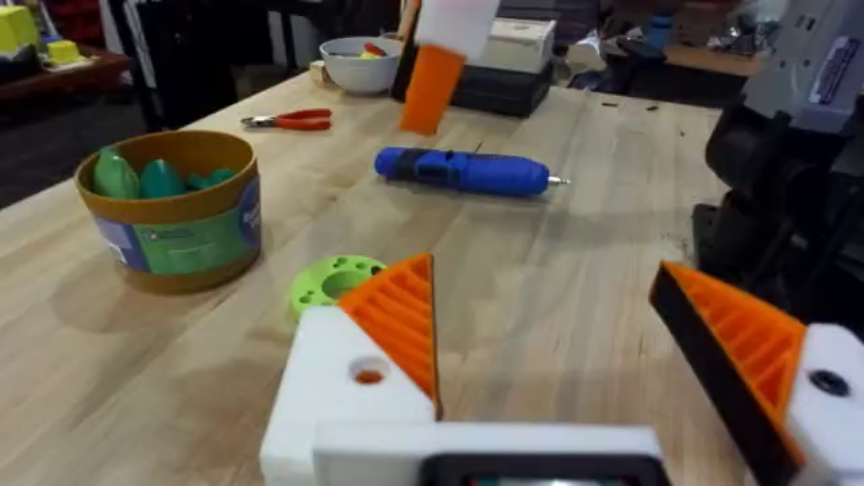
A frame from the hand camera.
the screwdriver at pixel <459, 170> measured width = 45 mm
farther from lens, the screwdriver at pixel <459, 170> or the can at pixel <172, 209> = the screwdriver
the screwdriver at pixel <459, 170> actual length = 210 mm
